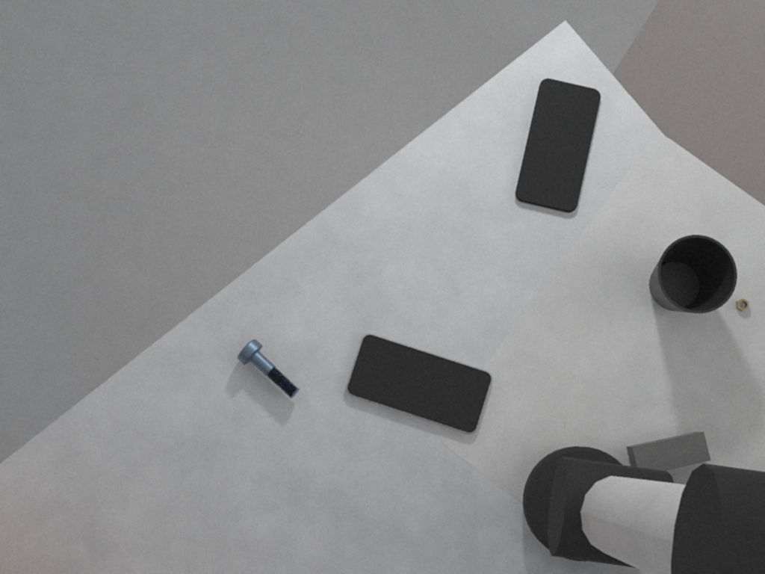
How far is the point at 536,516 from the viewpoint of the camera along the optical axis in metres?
1.21

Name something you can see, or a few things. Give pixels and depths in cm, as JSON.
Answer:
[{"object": "bolt", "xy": [266, 367], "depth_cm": 123.9}, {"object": "cup", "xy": [694, 276], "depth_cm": 127.1}]

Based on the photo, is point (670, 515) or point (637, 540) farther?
point (637, 540)

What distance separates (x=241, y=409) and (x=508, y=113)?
0.47m

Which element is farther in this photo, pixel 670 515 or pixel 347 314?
pixel 347 314

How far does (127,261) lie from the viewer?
2107 millimetres

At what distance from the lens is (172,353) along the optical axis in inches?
49.78

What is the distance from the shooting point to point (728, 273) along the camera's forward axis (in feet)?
3.92

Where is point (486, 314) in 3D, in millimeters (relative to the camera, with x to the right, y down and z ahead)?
(121, 32, 1270)

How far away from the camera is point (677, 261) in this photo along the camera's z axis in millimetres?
1270

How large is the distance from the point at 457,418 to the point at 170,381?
0.33 metres

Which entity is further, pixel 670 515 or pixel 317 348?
pixel 317 348

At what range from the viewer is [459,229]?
4.210 feet

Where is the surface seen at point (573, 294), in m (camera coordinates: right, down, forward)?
(0.222, 0.008, 1.273)

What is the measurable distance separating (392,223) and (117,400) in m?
0.38

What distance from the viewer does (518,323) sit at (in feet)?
4.16

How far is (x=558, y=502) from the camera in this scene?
1059mm

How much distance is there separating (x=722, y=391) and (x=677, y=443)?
90mm
